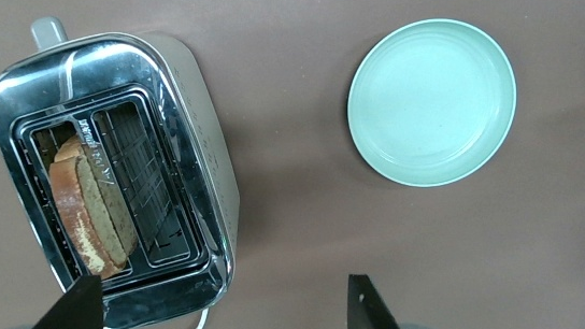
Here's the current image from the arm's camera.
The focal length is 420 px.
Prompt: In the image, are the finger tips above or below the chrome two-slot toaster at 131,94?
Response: below

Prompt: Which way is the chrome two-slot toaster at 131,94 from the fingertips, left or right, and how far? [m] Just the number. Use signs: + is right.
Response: -0.082

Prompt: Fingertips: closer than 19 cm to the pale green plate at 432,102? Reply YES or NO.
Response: NO

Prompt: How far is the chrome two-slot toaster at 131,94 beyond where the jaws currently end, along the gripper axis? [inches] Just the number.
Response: 6.3

